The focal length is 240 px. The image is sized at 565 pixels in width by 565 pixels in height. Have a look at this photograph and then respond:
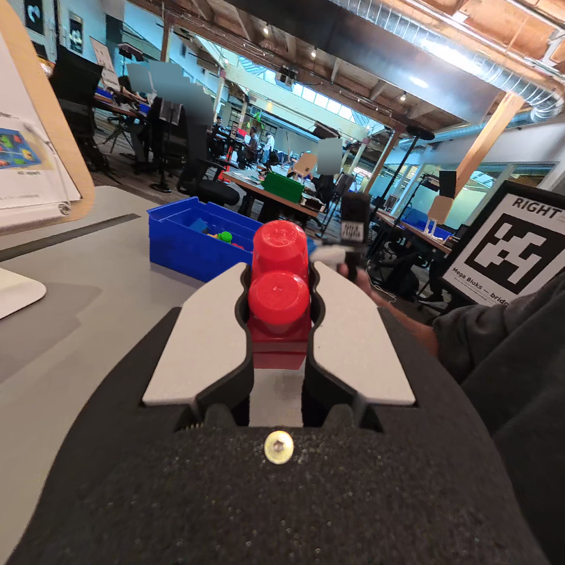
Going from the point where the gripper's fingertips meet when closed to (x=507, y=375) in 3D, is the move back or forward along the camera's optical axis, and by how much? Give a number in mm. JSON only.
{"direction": "forward", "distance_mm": 186}

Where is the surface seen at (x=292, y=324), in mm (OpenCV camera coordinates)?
(5, 19, 109)

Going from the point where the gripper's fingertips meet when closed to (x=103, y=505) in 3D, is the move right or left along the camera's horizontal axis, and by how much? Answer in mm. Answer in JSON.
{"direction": "left", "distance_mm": 30}

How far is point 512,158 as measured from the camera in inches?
159.26

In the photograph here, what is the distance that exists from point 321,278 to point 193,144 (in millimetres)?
2379

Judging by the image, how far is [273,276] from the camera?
0.339 ft

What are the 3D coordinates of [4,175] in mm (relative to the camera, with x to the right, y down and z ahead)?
(-258, -100, 220)

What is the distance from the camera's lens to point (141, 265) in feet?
1.452

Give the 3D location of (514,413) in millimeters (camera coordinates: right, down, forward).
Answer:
(302, 171, 309)

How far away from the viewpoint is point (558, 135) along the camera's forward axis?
11.458ft

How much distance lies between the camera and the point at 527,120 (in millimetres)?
3316

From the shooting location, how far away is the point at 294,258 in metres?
0.112

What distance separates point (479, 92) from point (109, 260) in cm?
494.6

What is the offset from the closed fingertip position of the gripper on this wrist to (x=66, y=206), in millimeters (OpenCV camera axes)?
(-234, -73, 115)

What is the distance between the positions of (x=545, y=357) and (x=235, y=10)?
7093 millimetres

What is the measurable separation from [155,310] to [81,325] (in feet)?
0.292

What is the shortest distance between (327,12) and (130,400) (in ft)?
15.137

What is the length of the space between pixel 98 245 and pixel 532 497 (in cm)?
71.6

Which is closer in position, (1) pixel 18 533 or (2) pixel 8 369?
(1) pixel 18 533

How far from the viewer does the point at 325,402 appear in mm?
72

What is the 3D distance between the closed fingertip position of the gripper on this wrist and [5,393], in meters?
0.279

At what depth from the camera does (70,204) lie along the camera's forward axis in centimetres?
26.3

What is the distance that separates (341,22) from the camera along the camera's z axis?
3070 millimetres

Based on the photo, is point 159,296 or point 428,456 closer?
point 428,456

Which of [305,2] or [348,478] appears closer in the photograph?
[348,478]

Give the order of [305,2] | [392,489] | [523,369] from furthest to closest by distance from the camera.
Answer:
[305,2] → [523,369] → [392,489]

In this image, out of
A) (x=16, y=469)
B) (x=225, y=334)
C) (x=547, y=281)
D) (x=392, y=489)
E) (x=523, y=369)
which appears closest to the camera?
(x=392, y=489)
